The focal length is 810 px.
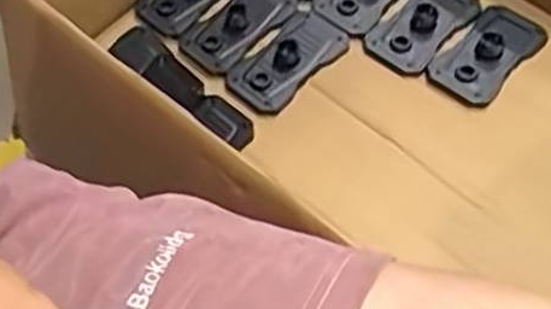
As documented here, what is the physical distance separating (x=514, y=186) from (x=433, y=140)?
0.073 meters

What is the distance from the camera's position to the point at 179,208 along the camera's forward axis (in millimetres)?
422

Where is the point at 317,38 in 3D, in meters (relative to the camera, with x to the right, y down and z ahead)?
(0.037, -0.105, 0.743)

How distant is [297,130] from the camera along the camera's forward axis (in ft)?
2.305

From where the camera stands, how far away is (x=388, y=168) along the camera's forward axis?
683mm

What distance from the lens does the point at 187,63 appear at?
727 millimetres

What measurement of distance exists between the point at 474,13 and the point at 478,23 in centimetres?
1.3

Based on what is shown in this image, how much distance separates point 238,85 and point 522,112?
0.795ft

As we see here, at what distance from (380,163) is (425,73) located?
96mm

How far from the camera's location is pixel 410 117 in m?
0.700

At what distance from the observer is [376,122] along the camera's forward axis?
2.295ft

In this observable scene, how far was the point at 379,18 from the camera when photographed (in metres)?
0.760

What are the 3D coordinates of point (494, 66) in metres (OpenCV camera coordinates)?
(0.189, -0.076, 0.726)

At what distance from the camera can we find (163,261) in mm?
370

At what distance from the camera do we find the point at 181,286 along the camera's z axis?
36.1 centimetres

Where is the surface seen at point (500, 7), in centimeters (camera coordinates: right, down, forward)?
(20.5, -13.4, 76.8)

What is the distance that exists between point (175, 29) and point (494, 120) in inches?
11.61

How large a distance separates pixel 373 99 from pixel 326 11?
10.4 cm
